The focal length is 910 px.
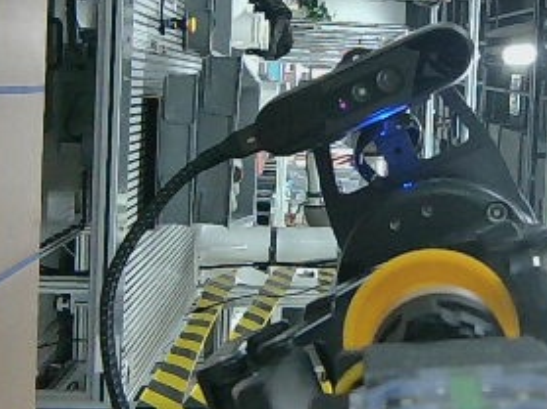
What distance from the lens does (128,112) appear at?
6.274 feet

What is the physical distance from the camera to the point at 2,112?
1.189 metres

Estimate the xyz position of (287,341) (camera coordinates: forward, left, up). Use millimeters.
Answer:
(266, -4, -39)

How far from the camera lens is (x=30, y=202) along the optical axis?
1327 mm

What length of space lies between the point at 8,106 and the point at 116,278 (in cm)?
83.2

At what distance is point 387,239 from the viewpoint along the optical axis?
313mm

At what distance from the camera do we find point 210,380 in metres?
0.286

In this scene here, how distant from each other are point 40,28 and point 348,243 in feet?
3.556

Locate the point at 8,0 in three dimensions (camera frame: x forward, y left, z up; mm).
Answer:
(1185, 332, 259)

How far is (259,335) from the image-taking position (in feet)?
0.910

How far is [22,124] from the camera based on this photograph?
4.173 ft

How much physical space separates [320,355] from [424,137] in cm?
12.3

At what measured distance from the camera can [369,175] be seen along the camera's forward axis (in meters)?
0.358

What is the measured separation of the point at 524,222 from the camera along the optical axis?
29.3 centimetres

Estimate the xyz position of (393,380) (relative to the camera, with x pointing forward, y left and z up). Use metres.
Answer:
(0.150, -0.020, -0.029)

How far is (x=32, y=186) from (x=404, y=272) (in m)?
1.190
